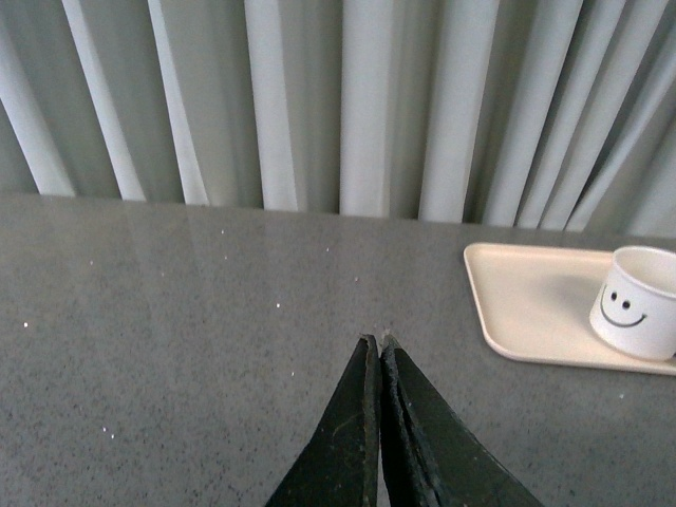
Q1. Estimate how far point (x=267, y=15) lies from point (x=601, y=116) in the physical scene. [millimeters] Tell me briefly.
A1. Roughly 440 mm in a straight line.

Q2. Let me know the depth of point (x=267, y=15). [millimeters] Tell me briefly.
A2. Point (x=267, y=15) sits about 514 mm away.

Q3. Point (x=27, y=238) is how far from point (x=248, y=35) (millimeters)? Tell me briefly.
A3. About 434 mm.

